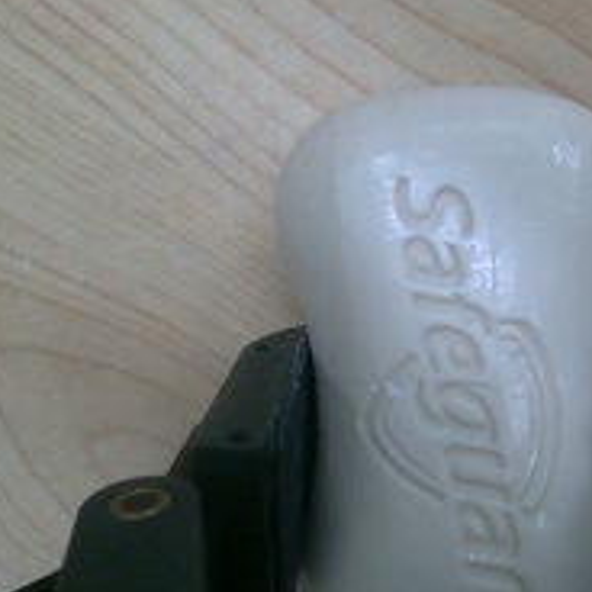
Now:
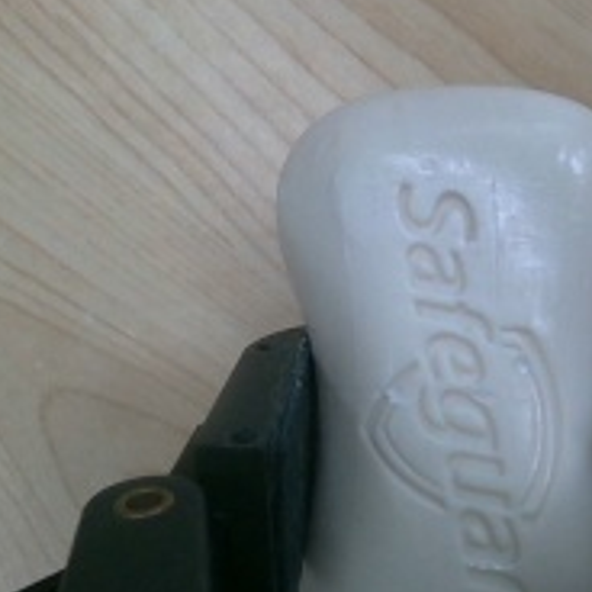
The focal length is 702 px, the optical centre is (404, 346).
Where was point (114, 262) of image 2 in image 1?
[48, 198]
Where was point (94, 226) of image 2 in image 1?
[23, 161]
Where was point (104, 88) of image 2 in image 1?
[17, 5]
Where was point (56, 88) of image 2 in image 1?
out of view
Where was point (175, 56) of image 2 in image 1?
out of view
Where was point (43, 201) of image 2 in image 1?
out of view
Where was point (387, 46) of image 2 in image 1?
out of view
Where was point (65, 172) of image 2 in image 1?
out of view
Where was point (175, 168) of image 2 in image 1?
[106, 85]
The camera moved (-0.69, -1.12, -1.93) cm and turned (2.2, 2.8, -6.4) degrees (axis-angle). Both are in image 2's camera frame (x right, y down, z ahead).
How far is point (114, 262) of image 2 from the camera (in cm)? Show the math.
Same point in image 1: (48, 198)
Lens distortion: small
With the camera's turn undone = (48, 198) rotated by (-2.2, -2.8, 6.4) degrees = (25, 181)
Parallax in x = 25 − 114 = -89 px
Pixels from centre = 25 − 404 = -379 px
Depth = (focal length × move right − pixels from centre × move ahead) ÷ parallax = (702 × (-0.69) − (-379) × (-1.93)) ÷ (-89) = (-484.38 − 731.47) ÷ (-89) = -1215.85 ÷ (-89) = 13.7 cm
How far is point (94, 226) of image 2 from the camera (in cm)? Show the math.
Same point in image 1: (23, 161)
Lens distortion: small
With the camera's turn undone = (23, 161) rotated by (-2.2, -2.8, 6.4) degrees = (4, 141)
Parallax in x = 4 − 94 = -90 px
Pixels from centre = 4 − 404 = -400 px
Depth = (focal length × move right − pixels from centre × move ahead) ÷ parallax = (702 × (-0.69) − (-400) × (-1.93)) ÷ (-90) = (-484.38 − 772) ÷ (-90) = -1256.38 ÷ (-90) = 14.0 cm
